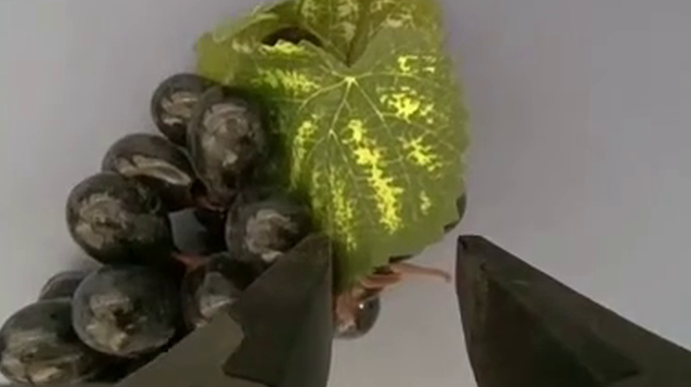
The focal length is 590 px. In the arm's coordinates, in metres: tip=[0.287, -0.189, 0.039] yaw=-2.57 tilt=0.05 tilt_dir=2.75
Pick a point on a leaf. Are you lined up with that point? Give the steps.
Leaf: pixel (335, 53)
Where the gripper would land: (388, 264)
Offset right in the image ≈ -0.010 m
Offset up in the image ≈ 0.036 m
Image right, in the arm's axes = (cos(yaw), sin(yaw)) = (cos(-2.57), sin(-2.57)) = (-0.841, -0.541)
Image up, in the arm's axes = (-sin(yaw), cos(yaw)) = (0.541, -0.841)
Move = offset right × image right + offset up × image up = -0.010 × (-0.841, -0.541) + 0.036 × (0.541, -0.841) = (0.028, -0.025) m
Goal = tip + move = (0.287, -0.189) + (0.028, -0.025) = (0.315, -0.214) m
Distance to move = √(0.028² + (-0.025)²) = 0.038 m
Lined up (within 0.02 m)? 0.038 ≥ 0.02, so no
